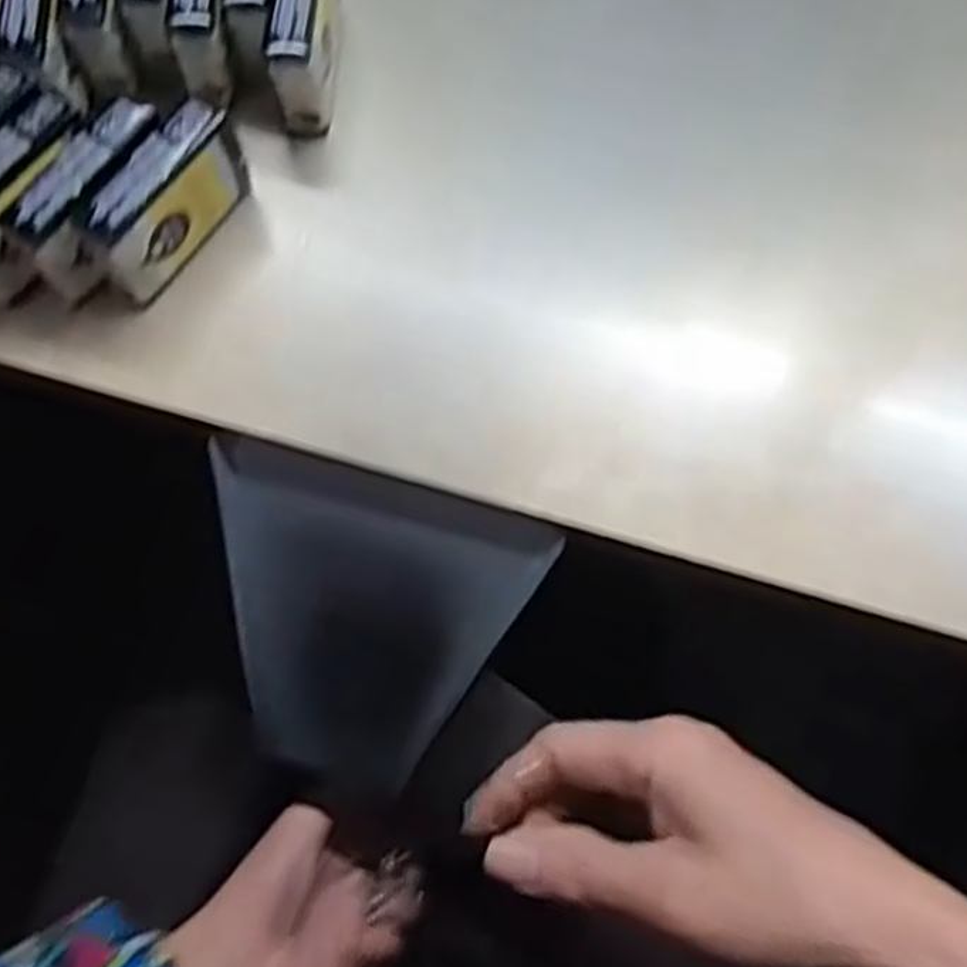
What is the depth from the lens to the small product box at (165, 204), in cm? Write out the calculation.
Opposite edges: (233, 128), (102, 276)
True size across the line of sight ≈ 7.9 cm
Apparent size = √((233 − 102)² + (276 − 128)²) = 198 px
Focal length ≈ 1010 px
Distance from the camera = focal length × true size / apparent size = 1010 × 7.9 / 198 = 40.3 cm
